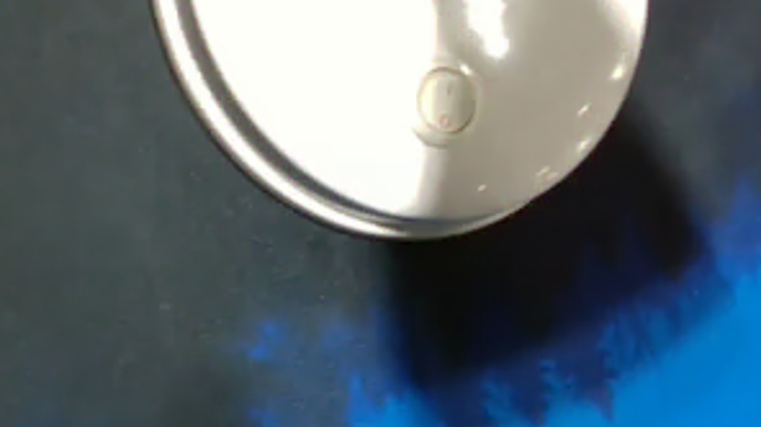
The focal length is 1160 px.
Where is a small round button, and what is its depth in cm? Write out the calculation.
Position in the image: (448, 88)
Endpoints: (446, 68), (446, 137)
Size in pixels = 137 − 68 = 69 px
Actual size ≈ 1.8 cm
Distance from the camera = focal length × actual size / size in pixels = 1160 × 1.8 / 69 = 30.3 cm
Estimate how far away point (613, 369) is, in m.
0.352
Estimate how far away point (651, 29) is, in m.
0.361
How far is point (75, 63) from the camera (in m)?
0.290
